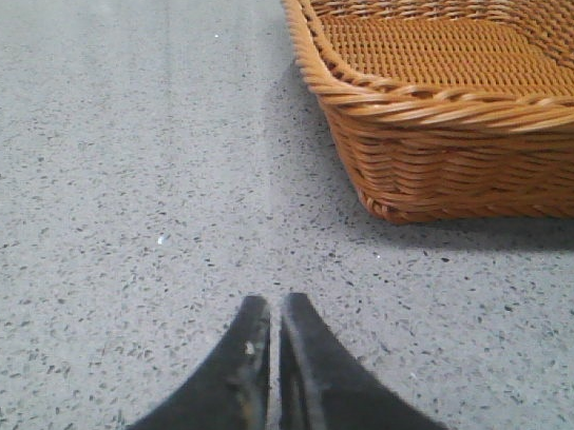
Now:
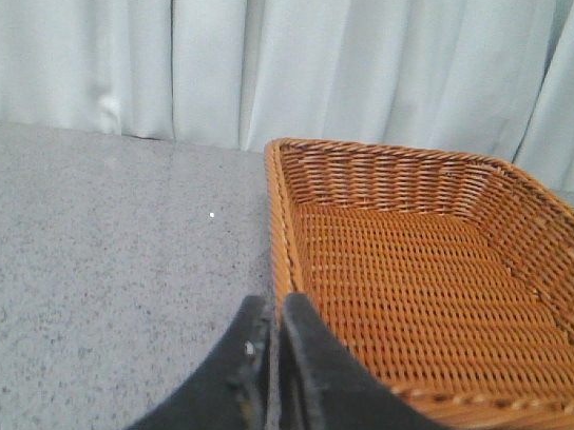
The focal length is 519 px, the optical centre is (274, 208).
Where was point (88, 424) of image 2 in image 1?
[97, 199]
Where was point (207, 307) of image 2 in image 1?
[218, 107]
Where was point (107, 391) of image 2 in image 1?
[115, 173]
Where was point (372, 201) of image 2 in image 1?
[396, 10]
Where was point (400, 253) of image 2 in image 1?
[431, 52]
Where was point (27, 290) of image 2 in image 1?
[20, 98]
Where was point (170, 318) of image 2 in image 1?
[179, 117]
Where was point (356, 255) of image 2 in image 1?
[381, 55]
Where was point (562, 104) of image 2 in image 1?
out of view
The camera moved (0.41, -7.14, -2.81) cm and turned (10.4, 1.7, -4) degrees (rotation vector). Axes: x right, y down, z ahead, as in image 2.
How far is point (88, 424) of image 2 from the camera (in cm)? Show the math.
In image 1: (97, 199)
Lens distortion: small
Without the rotation = (97, 199) rotated by (-10.4, -1.7, 4) degrees = (75, 281)
Parallax in y = 281 - 424 = -143 px
Pixels from centre = 281 - 208 = 73 px
Depth = (focal length × move down - pixels from centre × move ahead) / parallax = (519 × (-7.14) - 73 × (-2.81)) / (-143) = (-3705.66 - (-205.13)) / (-143) = -3500.53 / (-143) = 24.5 cm
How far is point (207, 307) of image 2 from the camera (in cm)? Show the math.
In image 1: (218, 107)
Lens distortion: small
Without the rotation = (218, 107) rotated by (-10.4, -1.7, 4) degrees = (207, 198)
Parallax in y = 198 - 307 = -109 px
Pixels from centre = 198 - 208 = -10 px
Depth = (focal length × move down - pixels from centre × move ahead) / parallax = (519 × (-7.14) - (-10) × (-2.81)) / (-109) = (-3705.66 - 28.1) / (-109) = -3733.76 / (-109) = 34.3 cm
